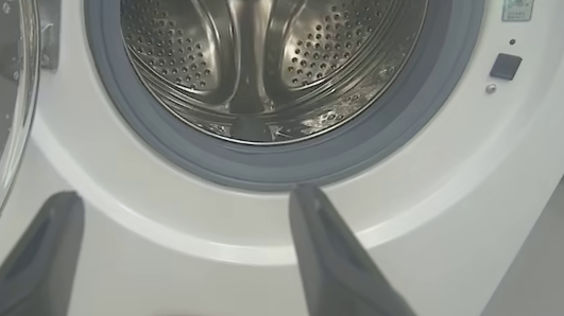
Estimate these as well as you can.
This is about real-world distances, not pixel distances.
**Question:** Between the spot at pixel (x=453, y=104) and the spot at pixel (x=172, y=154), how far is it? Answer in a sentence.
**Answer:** The actual distance between the spot at pixel (x=172, y=154) and the spot at pixel (x=453, y=104) is close to 250mm.

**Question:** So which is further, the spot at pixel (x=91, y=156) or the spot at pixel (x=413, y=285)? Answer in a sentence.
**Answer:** Of the spot at pixel (x=91, y=156) and the spot at pixel (x=413, y=285), the camera is farther from the spot at pixel (x=413, y=285).

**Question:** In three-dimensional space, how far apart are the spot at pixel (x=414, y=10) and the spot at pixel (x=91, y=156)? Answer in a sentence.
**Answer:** The spot at pixel (x=414, y=10) and the spot at pixel (x=91, y=156) sit about 308mm from each other.

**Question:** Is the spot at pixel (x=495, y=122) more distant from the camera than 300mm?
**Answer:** yes

